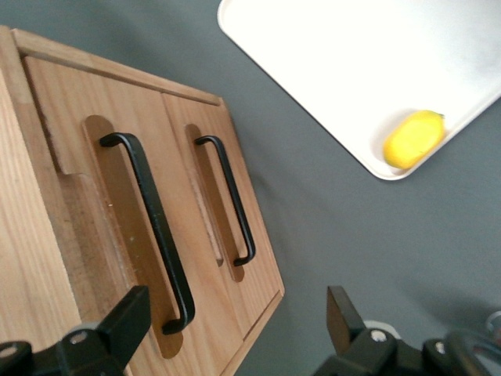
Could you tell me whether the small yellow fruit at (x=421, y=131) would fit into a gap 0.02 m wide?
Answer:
no
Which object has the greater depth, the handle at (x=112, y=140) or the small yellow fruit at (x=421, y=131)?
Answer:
the small yellow fruit
